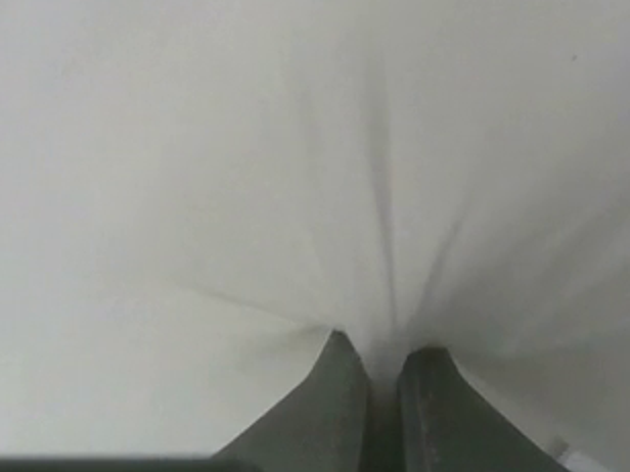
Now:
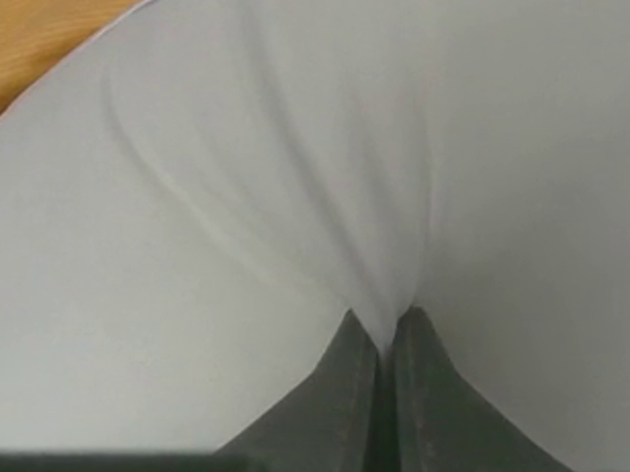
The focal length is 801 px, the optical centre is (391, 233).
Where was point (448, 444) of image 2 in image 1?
on the gripper
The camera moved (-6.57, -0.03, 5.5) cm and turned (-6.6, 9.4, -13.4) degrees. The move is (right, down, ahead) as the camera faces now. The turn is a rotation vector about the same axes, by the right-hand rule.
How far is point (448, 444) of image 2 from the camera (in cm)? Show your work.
Match in image 1: it moves with the camera, so can't triangulate
Estimated depth ≈ 8.4 cm
